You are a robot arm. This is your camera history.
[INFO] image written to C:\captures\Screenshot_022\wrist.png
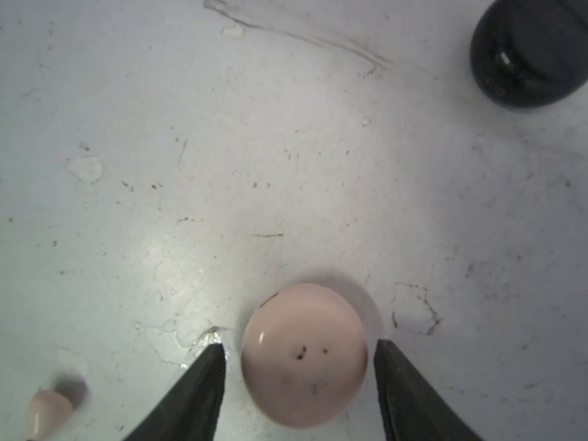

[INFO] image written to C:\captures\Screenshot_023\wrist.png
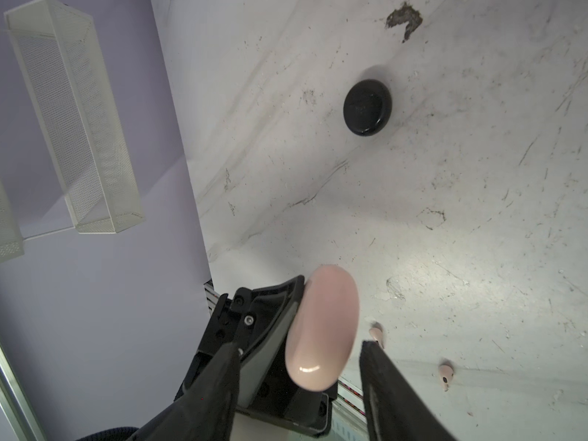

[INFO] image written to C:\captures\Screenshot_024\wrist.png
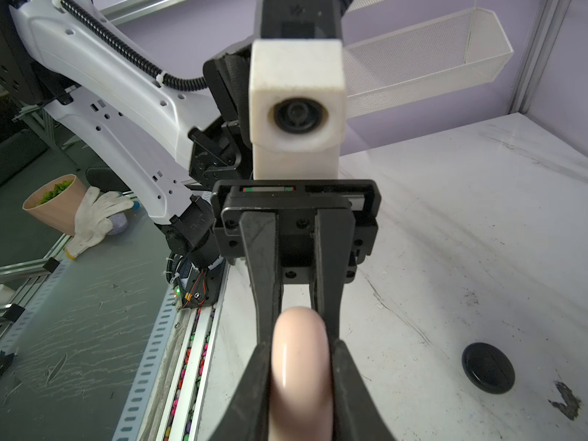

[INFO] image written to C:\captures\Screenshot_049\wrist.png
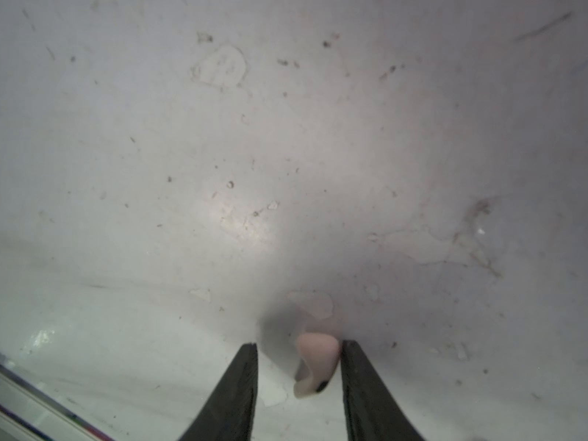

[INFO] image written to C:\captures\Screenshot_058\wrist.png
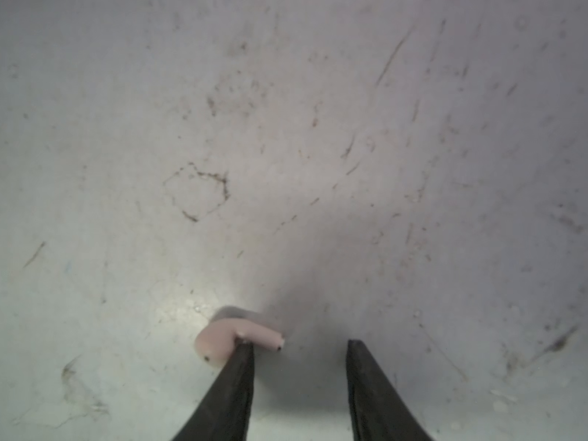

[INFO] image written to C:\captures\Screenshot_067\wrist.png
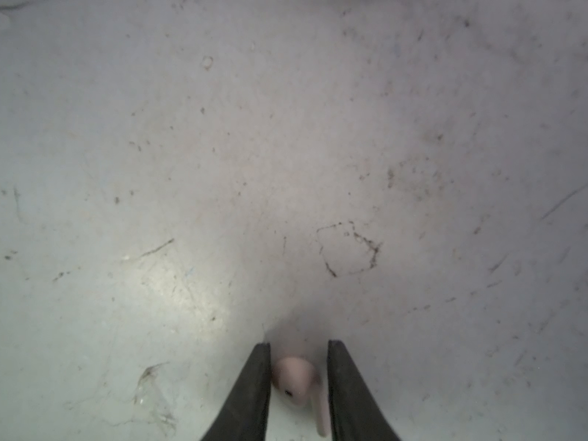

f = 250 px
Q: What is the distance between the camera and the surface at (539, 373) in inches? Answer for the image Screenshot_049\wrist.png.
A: 3.5 inches
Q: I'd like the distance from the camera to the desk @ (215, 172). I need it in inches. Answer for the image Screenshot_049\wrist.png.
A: 3.5 inches
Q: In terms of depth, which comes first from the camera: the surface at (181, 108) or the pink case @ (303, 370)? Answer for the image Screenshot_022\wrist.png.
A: The pink case @ (303, 370)
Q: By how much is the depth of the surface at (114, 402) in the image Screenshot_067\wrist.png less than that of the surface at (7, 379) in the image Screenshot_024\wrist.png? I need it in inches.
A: 14.3 inches
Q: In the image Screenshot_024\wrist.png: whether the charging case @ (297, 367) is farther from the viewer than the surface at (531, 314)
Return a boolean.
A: False
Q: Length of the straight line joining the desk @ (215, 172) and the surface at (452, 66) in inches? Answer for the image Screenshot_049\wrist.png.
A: 3.2 inches
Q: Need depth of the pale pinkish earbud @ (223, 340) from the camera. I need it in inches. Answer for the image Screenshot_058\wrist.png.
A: 3.9 inches
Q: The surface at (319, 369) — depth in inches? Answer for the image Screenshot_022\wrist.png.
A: 3.6 inches
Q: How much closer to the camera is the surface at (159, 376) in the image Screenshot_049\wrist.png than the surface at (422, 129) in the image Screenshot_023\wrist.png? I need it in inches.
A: 4.2 inches
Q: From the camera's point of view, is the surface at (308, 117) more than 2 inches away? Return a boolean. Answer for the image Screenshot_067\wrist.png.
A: True
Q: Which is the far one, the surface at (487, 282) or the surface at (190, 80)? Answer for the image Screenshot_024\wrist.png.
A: The surface at (487, 282)
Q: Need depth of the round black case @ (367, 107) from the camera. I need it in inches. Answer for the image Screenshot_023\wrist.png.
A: 9.2 inches
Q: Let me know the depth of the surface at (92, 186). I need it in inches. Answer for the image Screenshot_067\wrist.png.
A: 3.7 inches
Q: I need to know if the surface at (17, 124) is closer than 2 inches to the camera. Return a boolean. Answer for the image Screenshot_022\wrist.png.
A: False
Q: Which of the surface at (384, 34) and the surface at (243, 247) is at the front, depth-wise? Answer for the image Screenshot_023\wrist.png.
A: The surface at (384, 34)
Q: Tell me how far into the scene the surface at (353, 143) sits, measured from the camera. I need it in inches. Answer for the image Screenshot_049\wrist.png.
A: 3.1 inches
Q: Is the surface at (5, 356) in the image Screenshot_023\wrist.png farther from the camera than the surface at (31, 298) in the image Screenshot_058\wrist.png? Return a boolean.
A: True
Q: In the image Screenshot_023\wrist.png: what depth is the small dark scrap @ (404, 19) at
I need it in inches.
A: 8.3 inches
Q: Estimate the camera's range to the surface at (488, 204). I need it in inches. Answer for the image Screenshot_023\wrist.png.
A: 8.1 inches
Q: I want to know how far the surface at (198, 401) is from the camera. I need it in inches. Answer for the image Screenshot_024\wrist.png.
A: 14.1 inches
